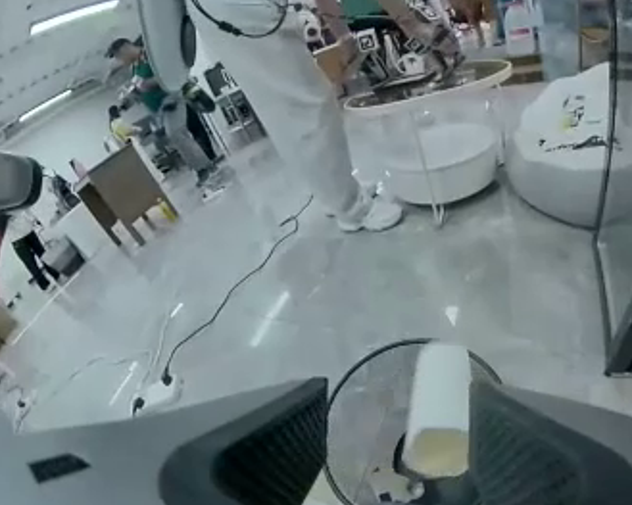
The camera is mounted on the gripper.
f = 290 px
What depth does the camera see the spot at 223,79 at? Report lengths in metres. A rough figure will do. 4.08 metres.
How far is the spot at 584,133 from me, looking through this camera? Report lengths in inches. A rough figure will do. 25 inches.
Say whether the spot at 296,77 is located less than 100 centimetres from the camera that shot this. Yes.
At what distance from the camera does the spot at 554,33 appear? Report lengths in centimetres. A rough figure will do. 115 centimetres.
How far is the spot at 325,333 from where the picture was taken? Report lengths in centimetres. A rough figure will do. 81 centimetres.
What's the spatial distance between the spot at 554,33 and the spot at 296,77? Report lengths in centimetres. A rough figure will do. 179 centimetres.
